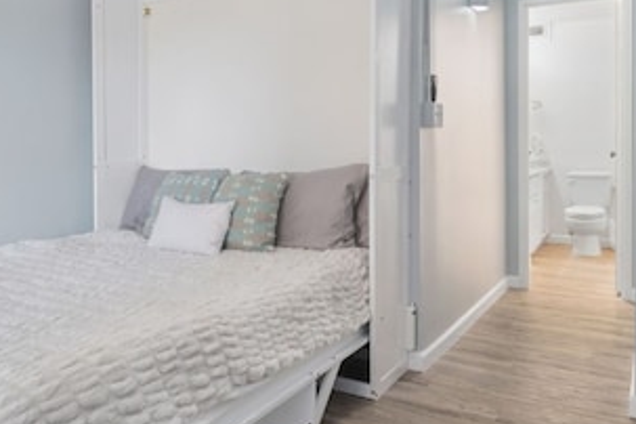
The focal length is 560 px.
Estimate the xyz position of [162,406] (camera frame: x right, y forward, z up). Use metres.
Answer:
(-0.42, 1.57, -0.51)

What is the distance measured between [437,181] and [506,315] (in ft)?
4.24

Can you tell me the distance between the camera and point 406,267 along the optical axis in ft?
9.68

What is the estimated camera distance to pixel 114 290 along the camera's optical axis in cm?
207

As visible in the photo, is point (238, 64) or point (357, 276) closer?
point (357, 276)

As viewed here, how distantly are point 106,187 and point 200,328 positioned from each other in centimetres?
193

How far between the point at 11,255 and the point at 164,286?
3.04ft

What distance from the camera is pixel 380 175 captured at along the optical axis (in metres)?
2.57

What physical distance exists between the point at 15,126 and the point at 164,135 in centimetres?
91

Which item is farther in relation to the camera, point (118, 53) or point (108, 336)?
point (118, 53)

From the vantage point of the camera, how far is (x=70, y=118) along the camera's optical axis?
3255 mm

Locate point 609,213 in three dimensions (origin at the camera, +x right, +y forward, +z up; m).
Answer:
(2.81, 5.75, 0.04)

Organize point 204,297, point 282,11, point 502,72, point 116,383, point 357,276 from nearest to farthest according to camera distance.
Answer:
point 116,383
point 204,297
point 357,276
point 282,11
point 502,72

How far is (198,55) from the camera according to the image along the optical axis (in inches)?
134

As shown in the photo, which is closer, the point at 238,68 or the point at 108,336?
the point at 108,336

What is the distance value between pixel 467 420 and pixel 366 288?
66 cm

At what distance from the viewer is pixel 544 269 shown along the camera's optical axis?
5.10m

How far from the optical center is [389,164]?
2.65 meters

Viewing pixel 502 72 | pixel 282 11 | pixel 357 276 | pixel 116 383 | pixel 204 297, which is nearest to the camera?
pixel 116 383

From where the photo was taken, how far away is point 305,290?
2.25 meters

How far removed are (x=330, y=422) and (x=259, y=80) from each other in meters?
1.84

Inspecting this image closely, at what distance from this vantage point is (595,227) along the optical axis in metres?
5.34

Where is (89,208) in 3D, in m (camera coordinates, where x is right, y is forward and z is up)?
(-1.44, 3.47, 0.03)
